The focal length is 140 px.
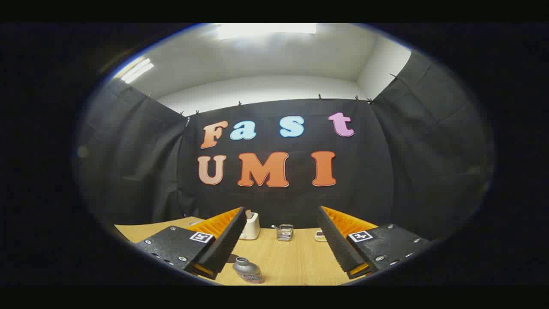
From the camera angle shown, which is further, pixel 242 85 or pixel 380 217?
pixel 242 85

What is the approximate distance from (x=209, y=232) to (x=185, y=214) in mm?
1292

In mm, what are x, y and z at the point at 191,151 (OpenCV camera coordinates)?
(-841, -98, 1167)

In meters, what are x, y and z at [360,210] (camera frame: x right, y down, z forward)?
(0.629, 0.448, 0.886)

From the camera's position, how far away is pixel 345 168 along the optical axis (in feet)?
3.211

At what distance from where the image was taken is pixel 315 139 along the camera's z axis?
1057 mm

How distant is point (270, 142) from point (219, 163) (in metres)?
0.474

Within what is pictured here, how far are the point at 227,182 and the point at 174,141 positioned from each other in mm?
711

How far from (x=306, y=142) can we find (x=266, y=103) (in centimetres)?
57.8

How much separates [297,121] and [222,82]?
1.376 m

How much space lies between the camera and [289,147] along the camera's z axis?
1.068 m

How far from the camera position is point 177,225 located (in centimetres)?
77.3

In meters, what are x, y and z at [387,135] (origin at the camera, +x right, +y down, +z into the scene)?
(0.959, -0.249, 0.940)

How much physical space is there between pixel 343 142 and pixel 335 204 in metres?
0.557

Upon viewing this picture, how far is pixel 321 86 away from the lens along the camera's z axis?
60.40 inches

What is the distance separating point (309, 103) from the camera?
115.4 cm

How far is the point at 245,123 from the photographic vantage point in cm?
117.4

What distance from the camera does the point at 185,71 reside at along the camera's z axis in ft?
4.133

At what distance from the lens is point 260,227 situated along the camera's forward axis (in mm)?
930

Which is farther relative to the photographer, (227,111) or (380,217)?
(227,111)
